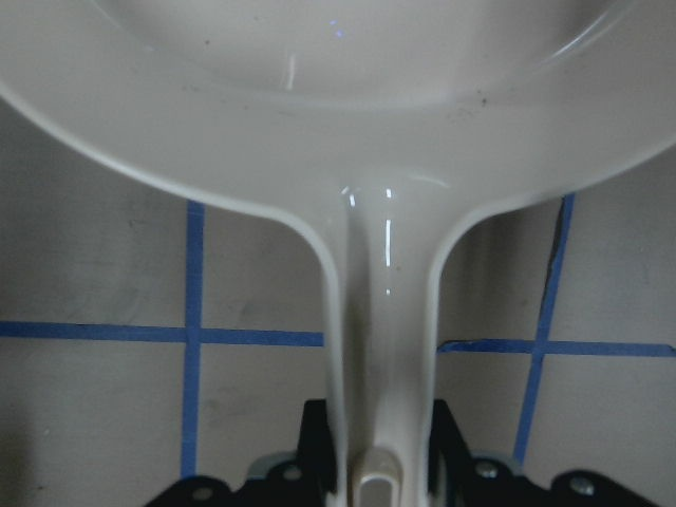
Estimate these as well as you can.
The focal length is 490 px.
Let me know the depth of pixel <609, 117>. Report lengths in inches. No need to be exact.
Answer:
~6 in
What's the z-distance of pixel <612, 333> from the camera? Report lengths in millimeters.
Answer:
~351 mm
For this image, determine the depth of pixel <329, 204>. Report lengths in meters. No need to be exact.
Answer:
~0.15 m
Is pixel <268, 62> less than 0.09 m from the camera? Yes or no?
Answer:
No
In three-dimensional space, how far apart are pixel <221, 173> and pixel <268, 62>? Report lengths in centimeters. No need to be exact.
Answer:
~5 cm
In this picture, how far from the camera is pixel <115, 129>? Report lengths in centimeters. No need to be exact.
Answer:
~12 cm
